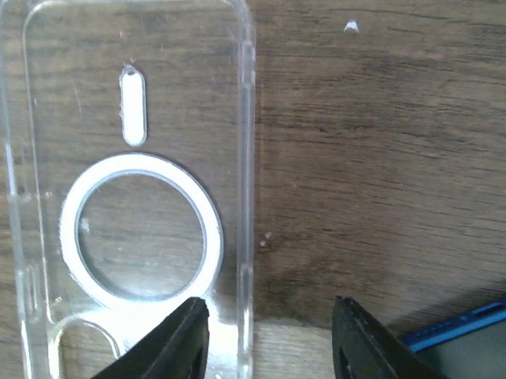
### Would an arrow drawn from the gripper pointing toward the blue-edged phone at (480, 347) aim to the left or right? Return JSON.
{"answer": "right"}

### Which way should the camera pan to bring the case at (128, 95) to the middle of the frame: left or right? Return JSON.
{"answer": "left"}

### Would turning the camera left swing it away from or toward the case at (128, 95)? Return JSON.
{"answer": "toward"}

